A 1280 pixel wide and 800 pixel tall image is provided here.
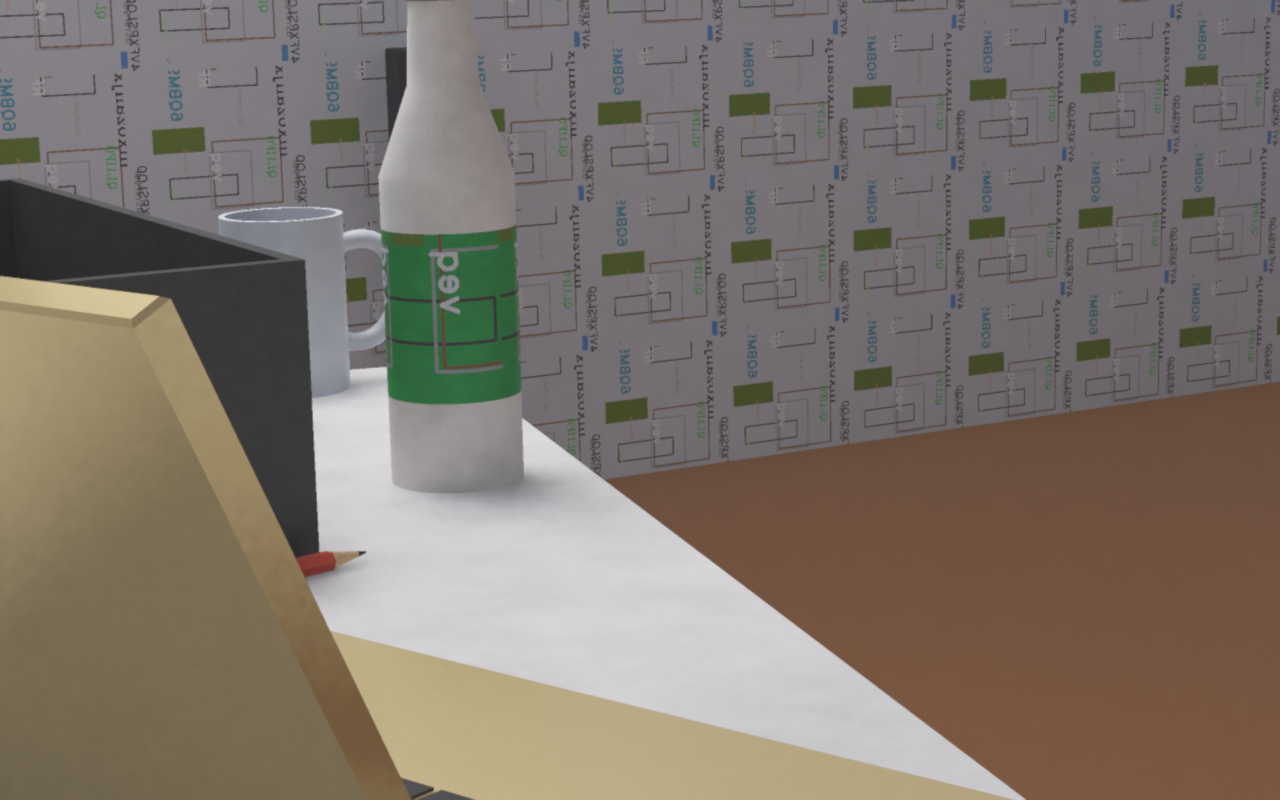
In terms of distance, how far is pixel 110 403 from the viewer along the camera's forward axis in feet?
1.207

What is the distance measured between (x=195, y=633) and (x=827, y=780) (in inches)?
11.50

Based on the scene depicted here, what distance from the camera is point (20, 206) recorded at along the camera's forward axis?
4.067 feet

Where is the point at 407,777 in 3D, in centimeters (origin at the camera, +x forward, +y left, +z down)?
(66.3, 6.5, 10.5)

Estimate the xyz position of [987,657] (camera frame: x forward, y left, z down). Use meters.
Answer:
(3.664, -0.535, 0.397)

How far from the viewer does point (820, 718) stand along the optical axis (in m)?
0.742

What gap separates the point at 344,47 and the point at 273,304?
11.959 ft

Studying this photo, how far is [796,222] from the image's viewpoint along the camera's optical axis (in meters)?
5.031

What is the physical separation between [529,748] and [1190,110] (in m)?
5.049

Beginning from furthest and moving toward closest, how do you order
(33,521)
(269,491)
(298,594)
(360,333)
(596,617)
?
(360,333) → (269,491) → (596,617) → (33,521) → (298,594)

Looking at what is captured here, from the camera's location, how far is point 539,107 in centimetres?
469.8

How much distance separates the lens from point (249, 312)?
2.990ft

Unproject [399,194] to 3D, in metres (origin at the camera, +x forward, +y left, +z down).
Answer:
(1.030, 0.104, -0.089)

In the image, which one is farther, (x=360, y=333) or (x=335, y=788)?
(x=360, y=333)

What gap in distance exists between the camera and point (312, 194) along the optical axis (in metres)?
4.499

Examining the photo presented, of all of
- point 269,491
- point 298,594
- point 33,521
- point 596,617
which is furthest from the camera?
point 269,491

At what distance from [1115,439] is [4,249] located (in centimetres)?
415.3

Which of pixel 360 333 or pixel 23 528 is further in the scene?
pixel 360 333

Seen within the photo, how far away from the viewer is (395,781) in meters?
0.403

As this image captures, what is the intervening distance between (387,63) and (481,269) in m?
3.545

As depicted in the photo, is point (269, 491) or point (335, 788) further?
point (269, 491)

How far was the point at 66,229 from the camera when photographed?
46.12 inches

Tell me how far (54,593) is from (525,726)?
0.974 feet
